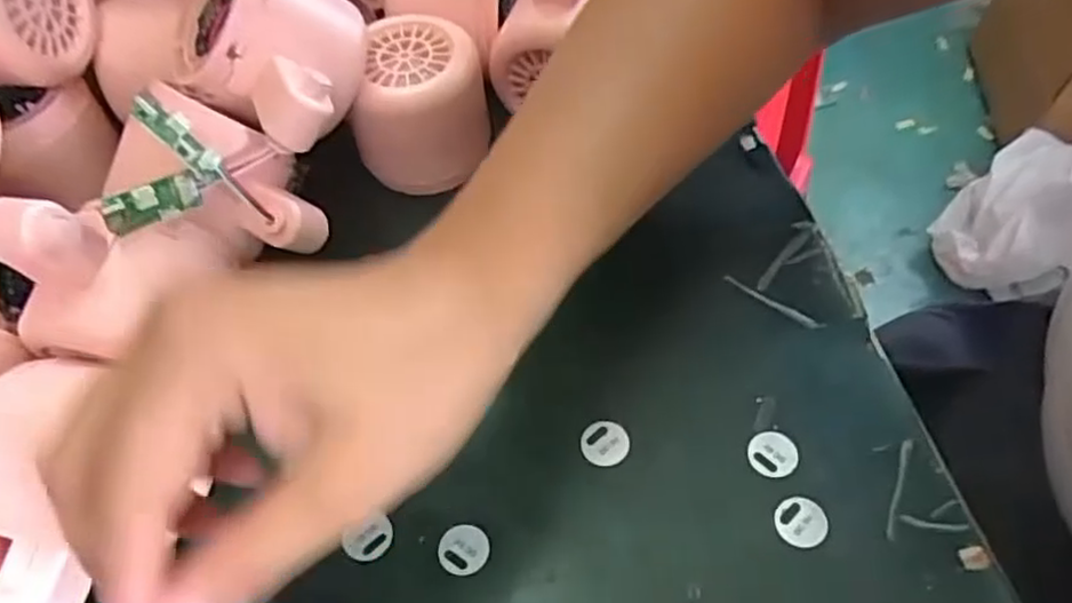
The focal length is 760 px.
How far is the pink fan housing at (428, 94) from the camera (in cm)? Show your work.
Edge pixels: (419, 14), (419, 196)
Physical size ≈ 7.6 cm
Size in the image = 196 - 14 = 182 px
Distance from the camera = focal length · physical size / size in the image = 760 · 7.6 / 182 = 31.7 cm
